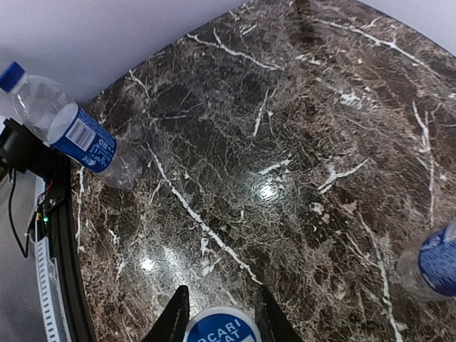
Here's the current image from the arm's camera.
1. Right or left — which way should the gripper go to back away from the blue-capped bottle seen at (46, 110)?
Right.
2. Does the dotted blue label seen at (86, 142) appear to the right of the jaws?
No.
